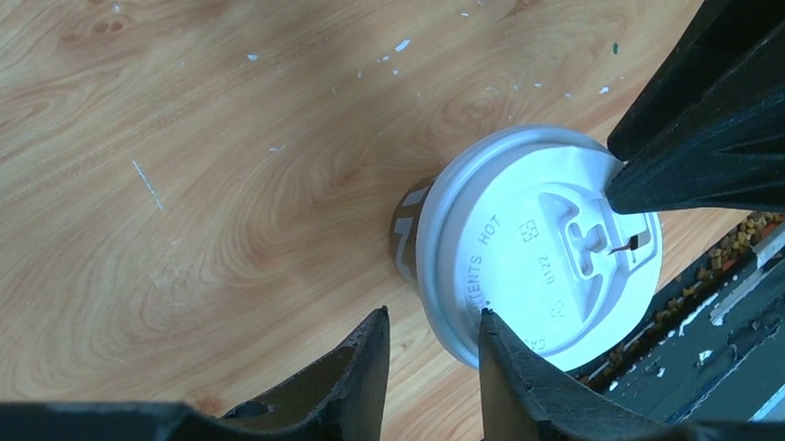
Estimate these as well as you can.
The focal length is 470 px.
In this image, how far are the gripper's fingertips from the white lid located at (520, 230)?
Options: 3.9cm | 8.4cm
3.9cm
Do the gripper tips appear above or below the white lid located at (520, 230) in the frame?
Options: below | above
below
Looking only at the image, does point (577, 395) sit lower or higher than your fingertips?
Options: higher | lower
lower
